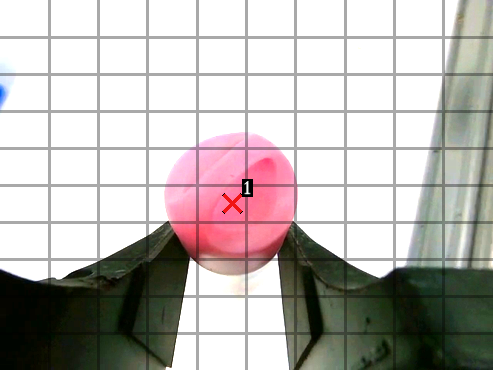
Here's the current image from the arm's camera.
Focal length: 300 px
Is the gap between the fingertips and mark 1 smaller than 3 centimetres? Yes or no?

no

